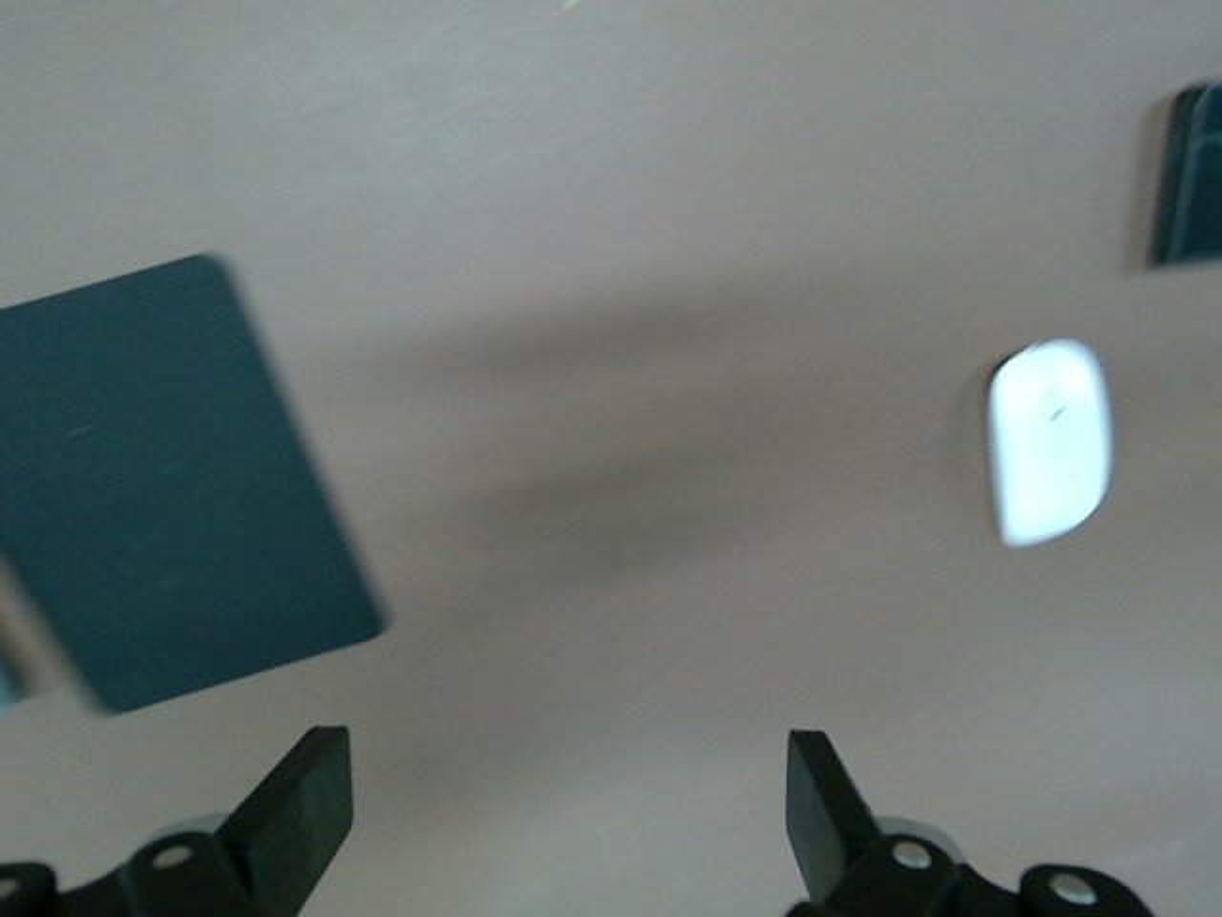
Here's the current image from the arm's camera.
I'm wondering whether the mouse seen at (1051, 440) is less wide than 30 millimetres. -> No.
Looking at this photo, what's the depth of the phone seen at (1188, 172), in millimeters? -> 359
